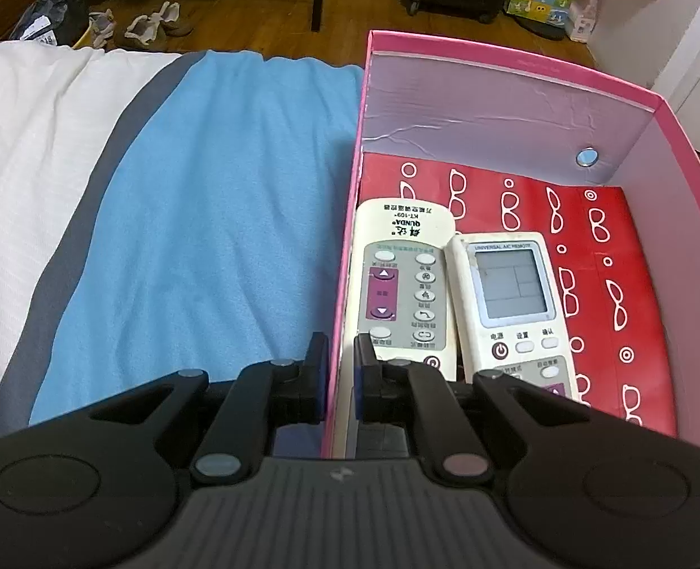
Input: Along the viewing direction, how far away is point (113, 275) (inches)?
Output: 9.1in.
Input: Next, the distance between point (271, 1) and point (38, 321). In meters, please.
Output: 1.324m.
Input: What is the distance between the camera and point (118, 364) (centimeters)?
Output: 20.9cm.
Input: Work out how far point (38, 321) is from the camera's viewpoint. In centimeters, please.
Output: 21.1cm.
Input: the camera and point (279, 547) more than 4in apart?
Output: No.
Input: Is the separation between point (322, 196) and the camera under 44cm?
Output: Yes.
